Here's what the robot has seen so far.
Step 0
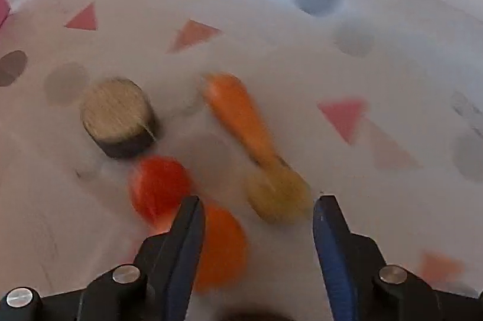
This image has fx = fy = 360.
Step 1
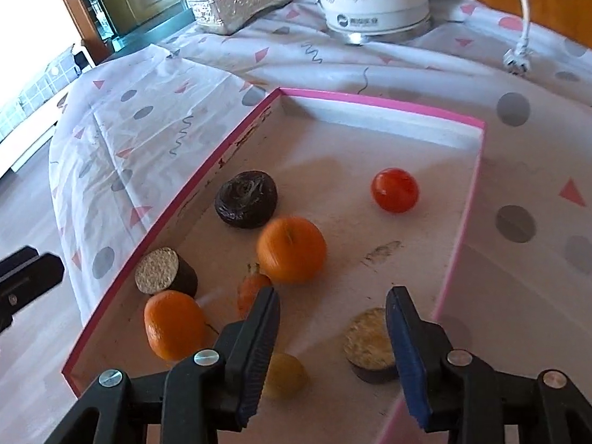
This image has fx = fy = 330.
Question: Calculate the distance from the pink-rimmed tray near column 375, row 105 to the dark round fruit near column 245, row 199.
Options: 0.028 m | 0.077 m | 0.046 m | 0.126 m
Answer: 0.126 m

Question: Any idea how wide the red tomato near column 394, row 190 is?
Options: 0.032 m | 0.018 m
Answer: 0.032 m

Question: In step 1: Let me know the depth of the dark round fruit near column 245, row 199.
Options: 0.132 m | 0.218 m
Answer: 0.218 m

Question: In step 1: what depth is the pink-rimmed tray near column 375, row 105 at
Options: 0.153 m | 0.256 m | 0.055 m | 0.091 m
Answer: 0.256 m

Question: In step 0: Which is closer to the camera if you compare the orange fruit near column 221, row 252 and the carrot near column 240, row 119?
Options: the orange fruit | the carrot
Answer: the orange fruit

